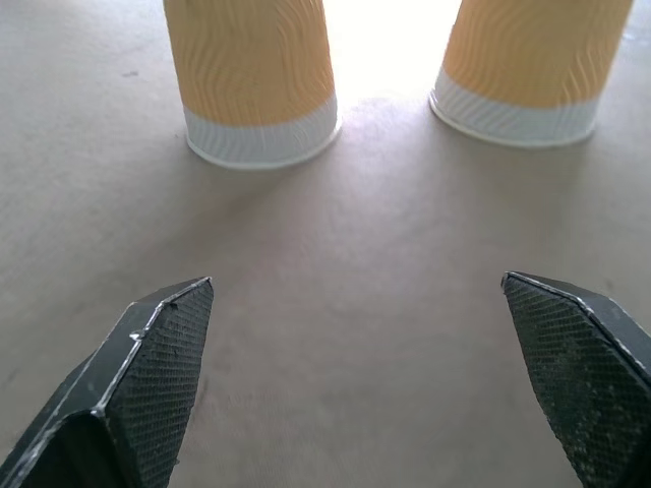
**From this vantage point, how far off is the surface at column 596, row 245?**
Looks like 13.9 centimetres.

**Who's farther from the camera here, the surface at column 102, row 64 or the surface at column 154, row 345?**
The surface at column 102, row 64 is further.

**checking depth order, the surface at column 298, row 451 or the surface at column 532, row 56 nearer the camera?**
The surface at column 298, row 451 is in front.

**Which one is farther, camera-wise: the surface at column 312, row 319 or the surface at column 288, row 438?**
Probably the surface at column 312, row 319.

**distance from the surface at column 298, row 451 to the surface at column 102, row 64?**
Straight line: 23.9 centimetres.

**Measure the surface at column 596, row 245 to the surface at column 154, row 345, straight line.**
Roughly 14.3 centimetres in a straight line.

